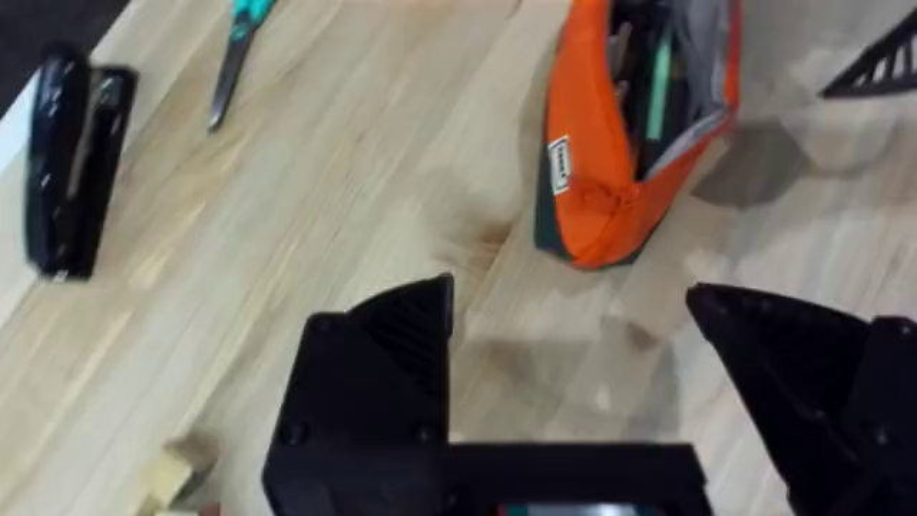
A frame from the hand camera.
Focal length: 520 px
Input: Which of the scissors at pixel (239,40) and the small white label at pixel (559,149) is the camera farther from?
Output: the scissors
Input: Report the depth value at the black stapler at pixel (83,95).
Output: ~41.5 centimeters
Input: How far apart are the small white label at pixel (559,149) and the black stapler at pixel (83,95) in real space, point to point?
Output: ~37.6 centimeters
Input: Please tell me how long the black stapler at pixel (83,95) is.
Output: ~17.0 centimeters
